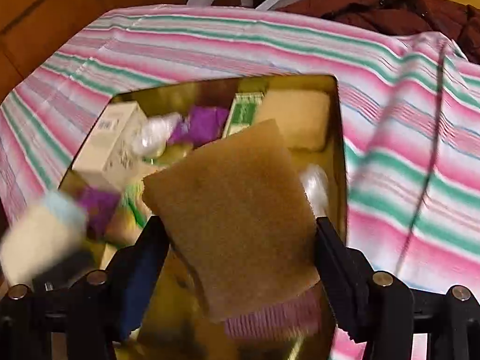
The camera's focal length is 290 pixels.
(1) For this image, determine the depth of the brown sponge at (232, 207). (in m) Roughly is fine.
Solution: 0.10 metres.
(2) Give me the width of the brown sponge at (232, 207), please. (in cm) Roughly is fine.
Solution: 5 centimetres.
